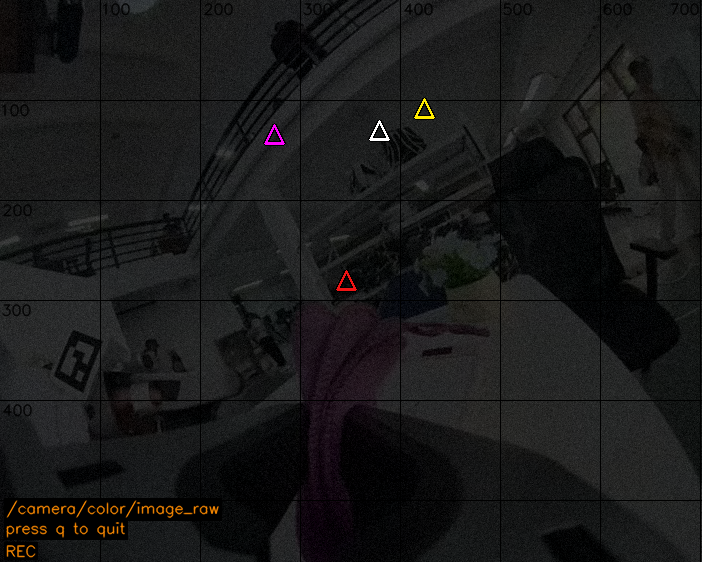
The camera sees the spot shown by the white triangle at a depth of nine feet.
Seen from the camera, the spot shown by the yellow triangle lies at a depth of eight feet.
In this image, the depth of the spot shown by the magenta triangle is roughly six feet.
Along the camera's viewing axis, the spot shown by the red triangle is eight feet out.
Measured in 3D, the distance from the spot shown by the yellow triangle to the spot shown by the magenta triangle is six feet.
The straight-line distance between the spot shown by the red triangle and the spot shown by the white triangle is seven feet.
